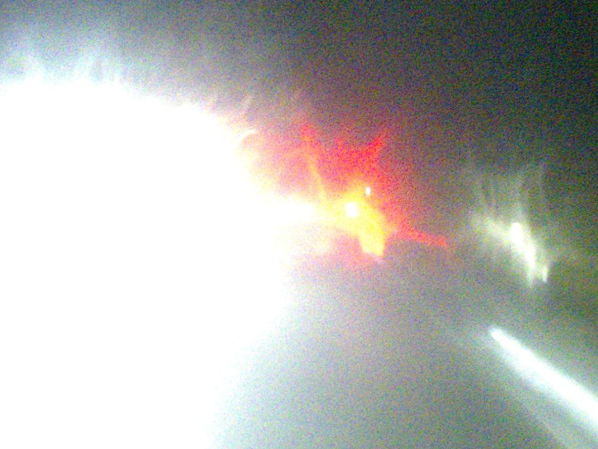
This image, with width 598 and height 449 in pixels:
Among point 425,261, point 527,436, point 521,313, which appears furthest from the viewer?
point 425,261

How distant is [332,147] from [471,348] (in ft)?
25.9

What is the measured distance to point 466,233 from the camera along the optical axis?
2375 centimetres

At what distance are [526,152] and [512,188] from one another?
1.38 feet

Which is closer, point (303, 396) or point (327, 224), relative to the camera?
point (303, 396)

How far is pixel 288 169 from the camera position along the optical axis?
2676 centimetres

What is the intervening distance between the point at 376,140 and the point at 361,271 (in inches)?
62.8

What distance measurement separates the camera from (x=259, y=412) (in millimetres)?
13966

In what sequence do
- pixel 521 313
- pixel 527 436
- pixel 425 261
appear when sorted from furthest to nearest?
1. pixel 425 261
2. pixel 521 313
3. pixel 527 436

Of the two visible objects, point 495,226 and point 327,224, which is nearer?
point 495,226

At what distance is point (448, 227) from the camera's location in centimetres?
2674

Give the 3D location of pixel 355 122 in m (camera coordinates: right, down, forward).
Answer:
(0.68, -1.23, 26.63)

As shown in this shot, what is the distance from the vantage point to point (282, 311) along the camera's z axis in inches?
1059

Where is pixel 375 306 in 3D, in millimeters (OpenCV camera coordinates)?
(921, 992, 26581)

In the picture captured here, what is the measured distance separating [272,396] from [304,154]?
12464 mm

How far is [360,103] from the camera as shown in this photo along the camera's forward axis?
26.7 metres

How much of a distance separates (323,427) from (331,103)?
14.1m

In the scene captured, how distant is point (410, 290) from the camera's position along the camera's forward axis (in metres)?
26.5

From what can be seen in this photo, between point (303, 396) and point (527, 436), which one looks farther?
point (303, 396)

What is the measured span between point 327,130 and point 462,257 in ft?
7.43

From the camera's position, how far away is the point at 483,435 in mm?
12553

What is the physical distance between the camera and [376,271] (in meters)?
26.8

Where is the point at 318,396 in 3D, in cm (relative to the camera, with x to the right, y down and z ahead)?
(13, 115, 1483)
